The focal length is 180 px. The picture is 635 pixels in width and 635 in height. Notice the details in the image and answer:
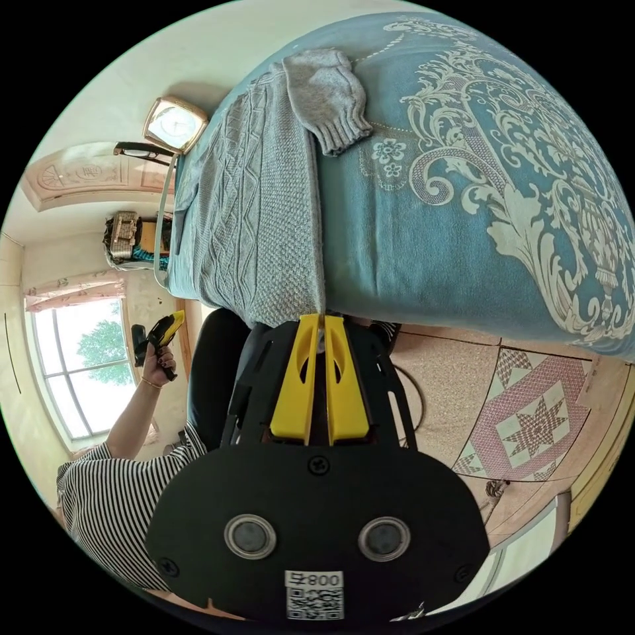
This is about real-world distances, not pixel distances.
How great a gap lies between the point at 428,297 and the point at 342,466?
0.15 m

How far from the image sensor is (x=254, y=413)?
0.205ft

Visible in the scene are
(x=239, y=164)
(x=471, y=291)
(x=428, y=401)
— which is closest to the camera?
(x=471, y=291)

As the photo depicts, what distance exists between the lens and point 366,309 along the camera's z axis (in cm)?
18.7

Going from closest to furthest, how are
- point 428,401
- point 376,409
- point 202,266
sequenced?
point 376,409 < point 202,266 < point 428,401

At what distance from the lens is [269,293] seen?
0.787 ft

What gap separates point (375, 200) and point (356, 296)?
0.10 m

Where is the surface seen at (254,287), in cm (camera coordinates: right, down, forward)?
(-9.8, -5.0, 26.3)

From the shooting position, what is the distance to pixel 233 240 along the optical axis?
12.39 inches

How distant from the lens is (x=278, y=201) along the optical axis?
0.23m

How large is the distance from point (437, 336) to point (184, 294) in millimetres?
1025

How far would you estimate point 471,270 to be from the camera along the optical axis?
0.11 meters

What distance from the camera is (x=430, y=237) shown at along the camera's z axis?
0.13m

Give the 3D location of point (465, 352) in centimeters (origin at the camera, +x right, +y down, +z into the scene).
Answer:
(51.0, 10.9, 52.2)

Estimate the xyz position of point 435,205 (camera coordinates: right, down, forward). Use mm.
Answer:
(98, -98, 121)

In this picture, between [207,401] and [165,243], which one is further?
[165,243]

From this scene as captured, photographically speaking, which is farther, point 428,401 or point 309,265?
point 428,401

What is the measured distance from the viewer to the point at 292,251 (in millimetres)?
211

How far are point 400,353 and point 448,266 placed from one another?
24.20 inches

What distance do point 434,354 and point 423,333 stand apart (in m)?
0.09

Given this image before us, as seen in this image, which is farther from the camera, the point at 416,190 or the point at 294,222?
the point at 294,222

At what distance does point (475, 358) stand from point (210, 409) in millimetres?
822

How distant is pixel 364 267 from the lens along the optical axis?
0.17 m
